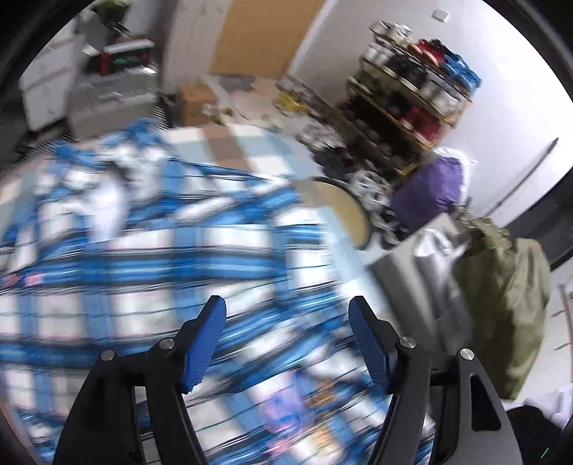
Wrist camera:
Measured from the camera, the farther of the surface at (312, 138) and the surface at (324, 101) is the surface at (324, 101).
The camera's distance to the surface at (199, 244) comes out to 231 mm.
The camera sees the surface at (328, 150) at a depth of 1267 mm.
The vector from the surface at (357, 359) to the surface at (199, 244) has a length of 249 mm.
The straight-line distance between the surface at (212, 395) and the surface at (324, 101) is 1933 mm.
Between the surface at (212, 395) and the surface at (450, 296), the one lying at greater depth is the surface at (450, 296).
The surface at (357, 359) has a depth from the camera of 258 mm.
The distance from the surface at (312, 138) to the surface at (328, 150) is 123 mm.
